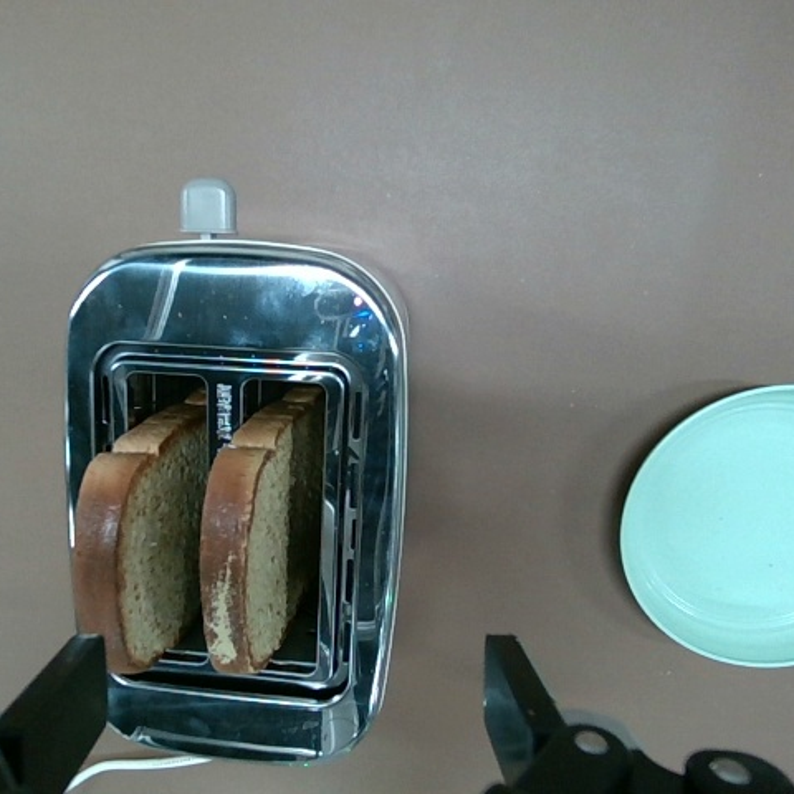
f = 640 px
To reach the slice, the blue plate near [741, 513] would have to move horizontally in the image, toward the left.
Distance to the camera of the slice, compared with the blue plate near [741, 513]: closer.
